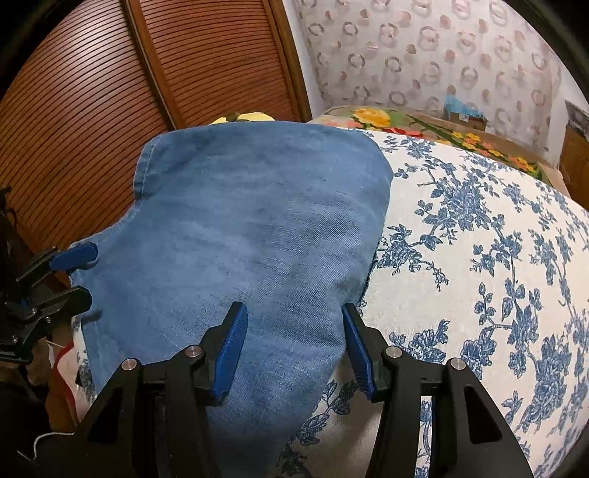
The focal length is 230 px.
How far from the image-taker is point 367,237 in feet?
0.459

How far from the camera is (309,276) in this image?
121mm

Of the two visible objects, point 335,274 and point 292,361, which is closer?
point 292,361

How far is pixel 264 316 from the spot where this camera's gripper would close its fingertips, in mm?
20

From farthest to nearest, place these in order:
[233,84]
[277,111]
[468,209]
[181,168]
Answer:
[277,111]
[233,84]
[181,168]
[468,209]

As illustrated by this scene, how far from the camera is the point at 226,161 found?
7.83 inches

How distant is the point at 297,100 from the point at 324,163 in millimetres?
1205

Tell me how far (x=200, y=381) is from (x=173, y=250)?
125 mm

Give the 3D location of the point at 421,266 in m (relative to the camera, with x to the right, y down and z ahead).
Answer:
(0.091, 0.010, 0.143)

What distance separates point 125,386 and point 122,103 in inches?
33.65

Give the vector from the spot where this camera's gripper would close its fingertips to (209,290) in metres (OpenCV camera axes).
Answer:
(-0.051, -0.013, 0.005)

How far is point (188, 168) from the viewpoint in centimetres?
21.5

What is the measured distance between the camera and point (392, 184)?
0.677ft

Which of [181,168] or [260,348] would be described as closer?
[260,348]

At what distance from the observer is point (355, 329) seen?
9.4cm

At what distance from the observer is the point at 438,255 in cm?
14.5

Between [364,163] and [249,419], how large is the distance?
0.191 metres

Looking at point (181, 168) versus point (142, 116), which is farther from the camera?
point (142, 116)

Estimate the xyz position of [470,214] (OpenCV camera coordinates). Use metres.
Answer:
(0.165, -0.035, 0.162)

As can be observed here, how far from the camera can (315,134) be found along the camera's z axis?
0.613ft

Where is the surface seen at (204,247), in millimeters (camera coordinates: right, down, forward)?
(-62, -3, 157)

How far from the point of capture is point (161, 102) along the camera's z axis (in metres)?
0.578

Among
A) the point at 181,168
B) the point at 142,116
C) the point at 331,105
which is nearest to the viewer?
the point at 181,168

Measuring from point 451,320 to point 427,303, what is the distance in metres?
0.020

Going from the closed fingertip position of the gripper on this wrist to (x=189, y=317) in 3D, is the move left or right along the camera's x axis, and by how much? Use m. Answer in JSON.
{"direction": "left", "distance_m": 0.062}

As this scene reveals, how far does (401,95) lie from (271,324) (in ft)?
6.770

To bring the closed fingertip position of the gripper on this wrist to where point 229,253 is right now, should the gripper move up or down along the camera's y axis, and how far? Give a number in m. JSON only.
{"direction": "up", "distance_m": 0.036}
